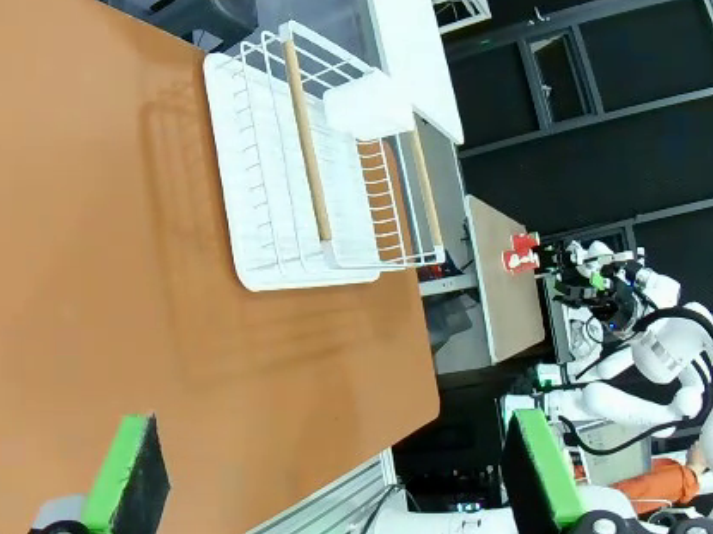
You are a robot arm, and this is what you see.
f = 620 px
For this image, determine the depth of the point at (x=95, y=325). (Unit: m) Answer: ~0.52 m.
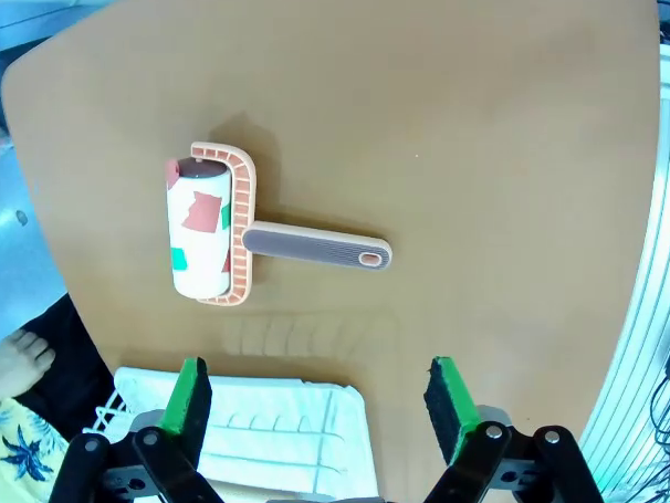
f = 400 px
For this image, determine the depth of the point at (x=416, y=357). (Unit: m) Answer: ~0.37 m.
